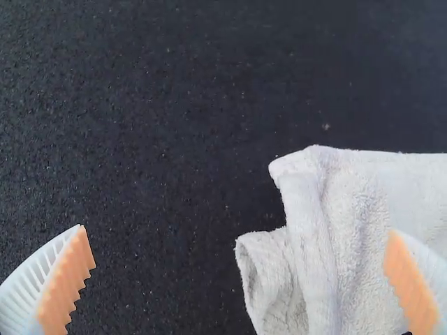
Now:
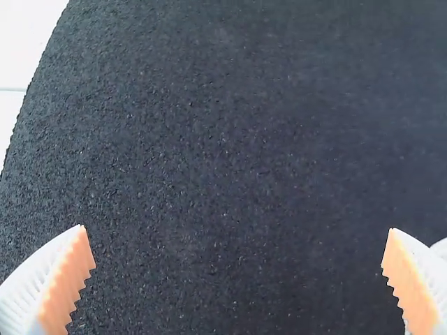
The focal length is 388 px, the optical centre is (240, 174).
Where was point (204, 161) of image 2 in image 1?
[26, 118]
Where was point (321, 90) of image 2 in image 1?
[145, 13]
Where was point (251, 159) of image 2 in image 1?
[68, 104]
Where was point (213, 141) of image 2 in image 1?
[33, 95]
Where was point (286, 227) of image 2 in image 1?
[108, 168]
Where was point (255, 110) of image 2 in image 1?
[72, 53]
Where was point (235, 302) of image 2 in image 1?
hidden
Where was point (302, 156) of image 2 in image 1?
[122, 87]
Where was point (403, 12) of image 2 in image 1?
out of view
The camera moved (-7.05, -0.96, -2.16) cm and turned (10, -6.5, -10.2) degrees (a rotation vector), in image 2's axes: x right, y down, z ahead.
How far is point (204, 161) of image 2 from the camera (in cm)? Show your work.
Match in image 1: (26, 118)
Lens distortion: too large to triangulate
Depth by eye ≈ 21.3 cm
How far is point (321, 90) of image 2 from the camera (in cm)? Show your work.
Match in image 1: (145, 13)
Lens distortion: too large to triangulate
Depth by eye ≈ 24.5 cm
